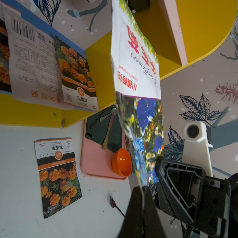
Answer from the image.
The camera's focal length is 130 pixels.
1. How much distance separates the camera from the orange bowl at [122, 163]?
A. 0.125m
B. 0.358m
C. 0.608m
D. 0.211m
C. 0.608m
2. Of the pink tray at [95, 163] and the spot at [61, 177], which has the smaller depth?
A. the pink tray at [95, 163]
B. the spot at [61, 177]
B. the spot at [61, 177]
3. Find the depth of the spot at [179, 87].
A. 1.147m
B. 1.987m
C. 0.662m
C. 0.662m
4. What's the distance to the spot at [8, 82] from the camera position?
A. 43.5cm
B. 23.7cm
B. 23.7cm
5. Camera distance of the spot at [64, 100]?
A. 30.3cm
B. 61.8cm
A. 30.3cm
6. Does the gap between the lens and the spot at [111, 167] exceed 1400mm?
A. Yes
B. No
B. No
